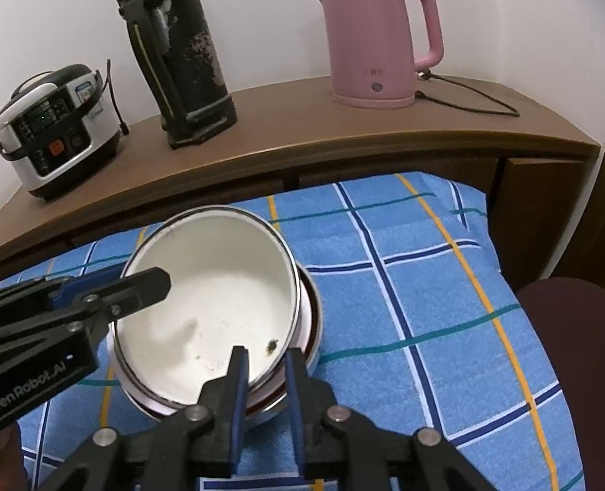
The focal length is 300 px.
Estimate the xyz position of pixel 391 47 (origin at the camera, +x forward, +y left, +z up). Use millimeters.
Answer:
(361, -143, 300)

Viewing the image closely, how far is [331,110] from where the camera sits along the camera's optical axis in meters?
0.427

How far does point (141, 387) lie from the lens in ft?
0.402

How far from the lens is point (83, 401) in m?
0.170

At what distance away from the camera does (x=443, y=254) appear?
0.251m

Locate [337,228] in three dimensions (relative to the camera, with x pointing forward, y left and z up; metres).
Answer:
(0.286, -0.034, 0.017)

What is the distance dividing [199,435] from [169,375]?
97 millimetres

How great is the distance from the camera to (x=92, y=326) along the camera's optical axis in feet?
0.297

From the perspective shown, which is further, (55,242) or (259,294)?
(55,242)

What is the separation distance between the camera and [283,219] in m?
0.306

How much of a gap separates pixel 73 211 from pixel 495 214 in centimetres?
67.6

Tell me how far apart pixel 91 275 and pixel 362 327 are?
0.183 m

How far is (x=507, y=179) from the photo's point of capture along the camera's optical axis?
1.314 feet

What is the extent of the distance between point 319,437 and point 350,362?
0.412 feet

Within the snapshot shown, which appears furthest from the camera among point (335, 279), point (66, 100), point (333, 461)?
point (66, 100)

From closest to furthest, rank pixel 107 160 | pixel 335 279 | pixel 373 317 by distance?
pixel 373 317 < pixel 335 279 < pixel 107 160

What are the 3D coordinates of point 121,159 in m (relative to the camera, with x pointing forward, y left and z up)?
(0.418, 0.295, 0.155)

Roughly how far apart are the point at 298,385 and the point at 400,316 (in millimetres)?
143

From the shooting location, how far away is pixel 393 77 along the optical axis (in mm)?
389

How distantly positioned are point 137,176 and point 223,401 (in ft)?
1.188

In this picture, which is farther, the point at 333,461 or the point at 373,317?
the point at 373,317

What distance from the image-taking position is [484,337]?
188 mm
